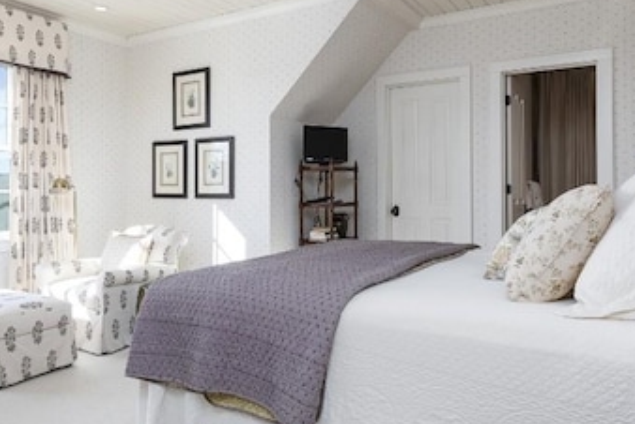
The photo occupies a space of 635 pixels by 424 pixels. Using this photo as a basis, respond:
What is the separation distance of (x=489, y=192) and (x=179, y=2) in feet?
9.98

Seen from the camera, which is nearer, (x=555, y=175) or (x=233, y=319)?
(x=233, y=319)

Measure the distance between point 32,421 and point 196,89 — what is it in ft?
10.5

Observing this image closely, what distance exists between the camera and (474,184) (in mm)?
4689

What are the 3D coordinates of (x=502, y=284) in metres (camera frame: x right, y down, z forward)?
(0.64, 0.25, 1.93)

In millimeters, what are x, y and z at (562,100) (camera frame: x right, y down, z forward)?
(2855, -1328, 6477)

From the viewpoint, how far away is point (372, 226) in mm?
5139

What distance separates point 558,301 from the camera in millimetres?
1646

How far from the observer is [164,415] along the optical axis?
2.03m

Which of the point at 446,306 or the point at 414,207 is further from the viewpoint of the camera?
the point at 414,207

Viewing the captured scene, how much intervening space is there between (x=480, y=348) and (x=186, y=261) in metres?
4.03

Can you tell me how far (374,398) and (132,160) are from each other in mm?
4515

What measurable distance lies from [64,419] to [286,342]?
1.62 meters

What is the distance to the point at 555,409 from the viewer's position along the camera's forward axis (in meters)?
1.32

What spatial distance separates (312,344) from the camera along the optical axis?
5.33 feet

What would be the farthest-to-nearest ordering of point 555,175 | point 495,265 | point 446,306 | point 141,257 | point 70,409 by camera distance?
point 555,175 > point 141,257 > point 70,409 > point 495,265 > point 446,306

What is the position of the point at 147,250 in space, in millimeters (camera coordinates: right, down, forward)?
(-1366, 300, 4219)

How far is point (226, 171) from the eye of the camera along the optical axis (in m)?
4.81

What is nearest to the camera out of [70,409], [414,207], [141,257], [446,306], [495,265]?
[446,306]

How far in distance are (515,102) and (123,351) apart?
3.84m

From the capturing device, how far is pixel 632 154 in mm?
4157

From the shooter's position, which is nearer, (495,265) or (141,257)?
(495,265)

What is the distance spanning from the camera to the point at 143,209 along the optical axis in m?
5.39
